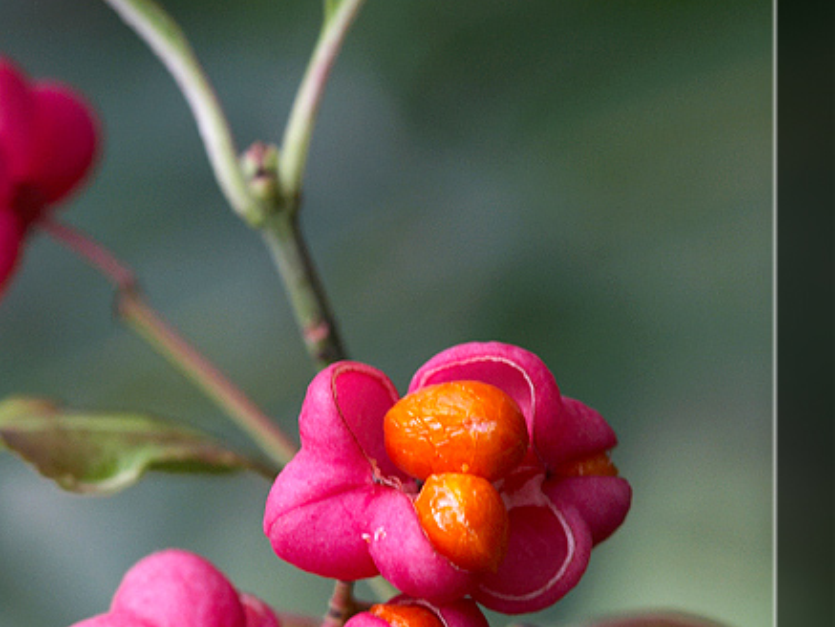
Length of the thin pink stalk seen at column 174, row 343 (longest side)?
Roughly 2.0 centimeters.
I'm wondering how far the orange seed seen at column 455, row 431 is from the thin pink stalk seen at column 174, row 343.
Roughly 3.5 centimeters.
